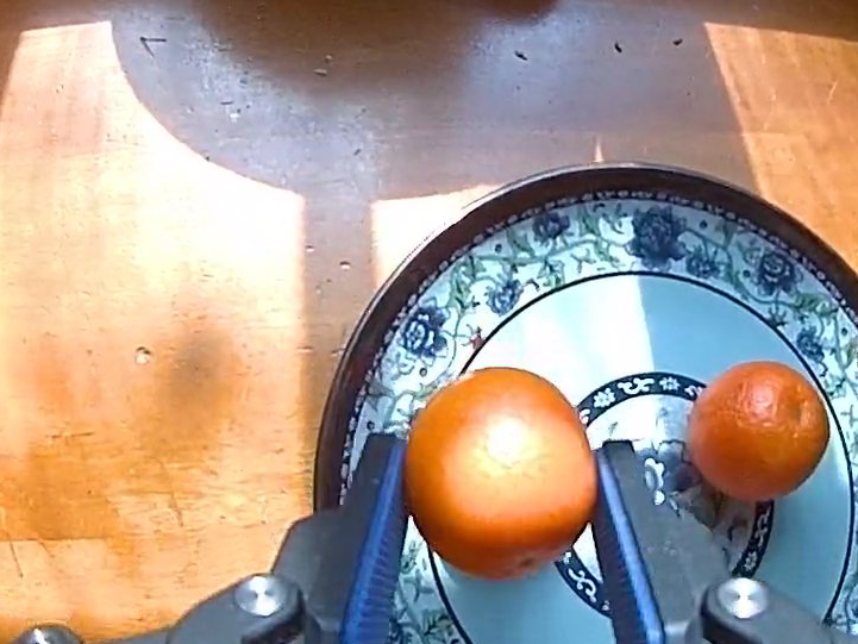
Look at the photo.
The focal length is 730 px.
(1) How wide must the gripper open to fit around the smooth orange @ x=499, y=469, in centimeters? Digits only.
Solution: 3.0
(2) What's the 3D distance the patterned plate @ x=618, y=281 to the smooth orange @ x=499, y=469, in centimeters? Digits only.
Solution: 10.5
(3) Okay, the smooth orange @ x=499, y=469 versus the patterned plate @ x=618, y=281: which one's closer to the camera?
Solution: smooth orange
